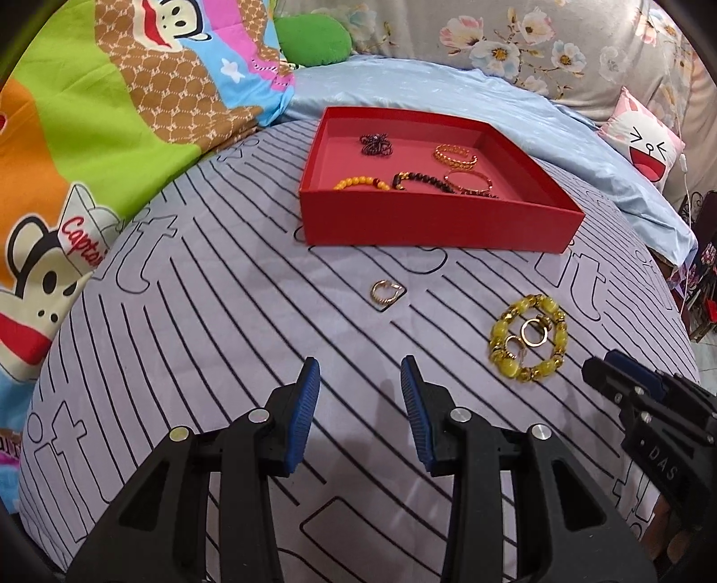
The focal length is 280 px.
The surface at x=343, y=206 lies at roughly 174 mm from the camera.
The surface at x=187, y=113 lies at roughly 281 mm from the camera.
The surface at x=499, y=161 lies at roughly 304 mm from the camera.
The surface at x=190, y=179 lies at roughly 257 mm from the camera.
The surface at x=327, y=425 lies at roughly 129 mm from the camera.
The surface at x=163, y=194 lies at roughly 233 mm from the camera.
